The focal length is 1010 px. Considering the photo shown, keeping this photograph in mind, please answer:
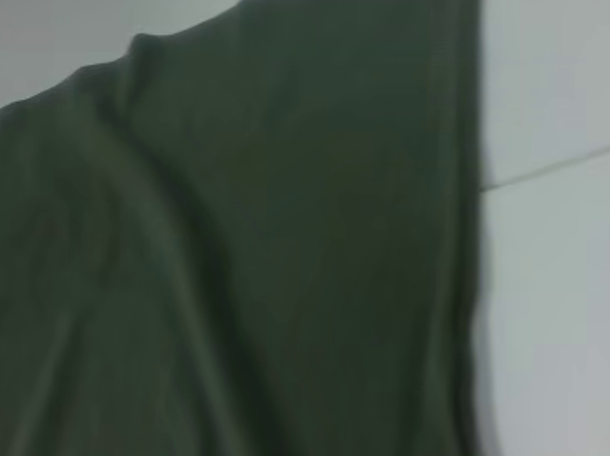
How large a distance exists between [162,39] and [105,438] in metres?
0.326

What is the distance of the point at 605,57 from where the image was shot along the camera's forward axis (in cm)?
43.7

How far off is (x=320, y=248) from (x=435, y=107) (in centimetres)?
8.8

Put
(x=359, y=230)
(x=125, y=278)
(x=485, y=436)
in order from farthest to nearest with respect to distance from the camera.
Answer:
(x=125, y=278) > (x=359, y=230) > (x=485, y=436)

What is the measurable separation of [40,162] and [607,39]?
383 millimetres

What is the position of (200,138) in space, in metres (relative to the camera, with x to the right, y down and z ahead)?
(-0.060, -0.051, 0.576)

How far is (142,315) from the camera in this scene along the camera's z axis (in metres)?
0.497

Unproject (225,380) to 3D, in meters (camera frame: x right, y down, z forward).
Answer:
(-0.034, 0.065, 0.432)

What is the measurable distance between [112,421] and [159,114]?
0.750 ft

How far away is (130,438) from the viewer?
1.452 feet

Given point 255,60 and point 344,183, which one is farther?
point 255,60

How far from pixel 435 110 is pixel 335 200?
0.063 m

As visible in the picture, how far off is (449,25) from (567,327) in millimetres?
208

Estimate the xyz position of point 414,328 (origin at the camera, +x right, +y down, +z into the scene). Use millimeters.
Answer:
(42, 39, 394)

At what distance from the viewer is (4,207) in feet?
2.160

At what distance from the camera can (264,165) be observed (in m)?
0.524

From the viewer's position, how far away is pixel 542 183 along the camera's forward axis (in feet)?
1.342

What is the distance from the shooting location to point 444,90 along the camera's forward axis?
48.1 cm

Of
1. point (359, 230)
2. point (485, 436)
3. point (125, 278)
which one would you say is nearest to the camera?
point (485, 436)

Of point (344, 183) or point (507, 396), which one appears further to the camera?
point (344, 183)

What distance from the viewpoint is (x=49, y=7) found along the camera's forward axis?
0.858m

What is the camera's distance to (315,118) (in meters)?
0.526
